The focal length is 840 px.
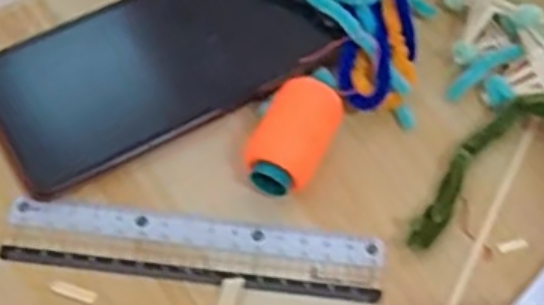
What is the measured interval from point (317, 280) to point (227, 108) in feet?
0.29

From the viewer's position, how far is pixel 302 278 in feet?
1.16

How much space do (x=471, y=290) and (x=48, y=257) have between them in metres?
0.18

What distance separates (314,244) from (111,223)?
87 mm

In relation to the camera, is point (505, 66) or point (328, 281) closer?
point (328, 281)

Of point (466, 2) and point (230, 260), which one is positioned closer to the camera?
point (230, 260)

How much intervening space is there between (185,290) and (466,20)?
0.616ft

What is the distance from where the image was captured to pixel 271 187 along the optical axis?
358mm

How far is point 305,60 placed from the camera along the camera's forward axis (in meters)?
0.39

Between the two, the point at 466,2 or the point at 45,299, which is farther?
the point at 466,2

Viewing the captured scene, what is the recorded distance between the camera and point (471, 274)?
0.35 meters

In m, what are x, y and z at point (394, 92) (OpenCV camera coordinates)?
(0.056, -0.028, 0.382)

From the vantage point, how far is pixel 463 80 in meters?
0.40

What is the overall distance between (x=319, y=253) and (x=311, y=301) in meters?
0.02

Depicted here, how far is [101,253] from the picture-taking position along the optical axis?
1.164 ft

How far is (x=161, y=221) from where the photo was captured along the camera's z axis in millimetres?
362

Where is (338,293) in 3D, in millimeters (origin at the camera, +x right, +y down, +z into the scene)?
(28, 59, 350)

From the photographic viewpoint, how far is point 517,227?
0.37 meters

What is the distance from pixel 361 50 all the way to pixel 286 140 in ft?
0.21

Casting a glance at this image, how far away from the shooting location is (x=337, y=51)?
39.3cm

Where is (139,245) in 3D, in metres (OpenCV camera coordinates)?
(-0.056, 0.039, 0.357)
